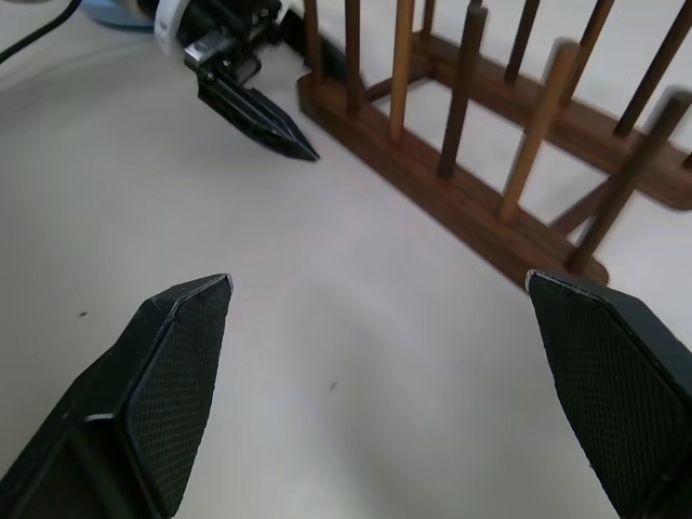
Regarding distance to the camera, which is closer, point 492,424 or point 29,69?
point 492,424

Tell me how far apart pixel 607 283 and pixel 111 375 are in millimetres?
193

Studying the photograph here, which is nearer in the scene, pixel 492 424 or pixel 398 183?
pixel 492 424

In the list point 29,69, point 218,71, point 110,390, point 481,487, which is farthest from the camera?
point 29,69

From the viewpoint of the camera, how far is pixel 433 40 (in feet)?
0.993

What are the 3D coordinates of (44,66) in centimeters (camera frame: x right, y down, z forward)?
(-23.1, -15.1, 32.9)

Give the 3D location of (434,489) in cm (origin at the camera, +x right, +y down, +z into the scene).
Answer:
(3.1, 7.7, 14.1)

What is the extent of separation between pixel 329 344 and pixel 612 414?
0.119 metres

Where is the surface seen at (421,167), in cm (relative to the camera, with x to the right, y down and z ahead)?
(4.4, -5.0, 23.1)

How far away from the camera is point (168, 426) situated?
2.63 inches

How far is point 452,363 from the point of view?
16.9cm

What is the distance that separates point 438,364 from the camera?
16.9 centimetres

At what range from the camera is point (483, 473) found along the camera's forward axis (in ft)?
0.459

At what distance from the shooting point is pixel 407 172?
9.02 inches

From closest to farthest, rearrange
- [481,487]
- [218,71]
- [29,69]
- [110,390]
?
1. [110,390]
2. [481,487]
3. [218,71]
4. [29,69]

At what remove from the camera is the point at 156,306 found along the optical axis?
7.5 centimetres

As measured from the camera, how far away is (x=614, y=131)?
24.6 cm

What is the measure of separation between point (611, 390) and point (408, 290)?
12.4 centimetres

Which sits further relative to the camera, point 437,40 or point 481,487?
point 437,40

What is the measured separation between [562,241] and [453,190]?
57 mm

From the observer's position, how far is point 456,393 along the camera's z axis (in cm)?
16.1

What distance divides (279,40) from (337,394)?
0.234 m

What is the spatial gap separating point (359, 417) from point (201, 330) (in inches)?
3.77
